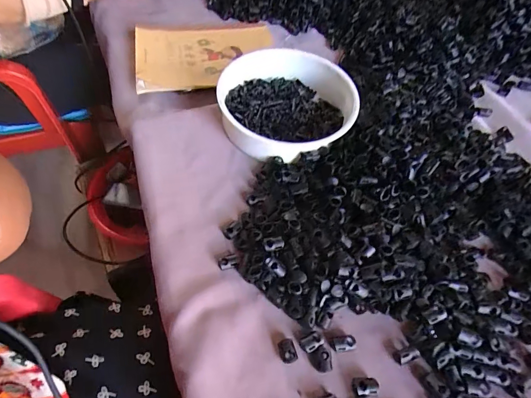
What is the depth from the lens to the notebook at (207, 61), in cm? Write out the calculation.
Edges: (134, 48), (272, 45)
Physical size across the line of sight ~ 20.7 cm
Size in pixels = sqrt((272 - 134)**2 + (48 - 45)**2) = 138 px
Focal length ~ 340 px
Distance = focal length * physical size / size in pixels = 340 * 20.7 / 138 = 51.0 cm
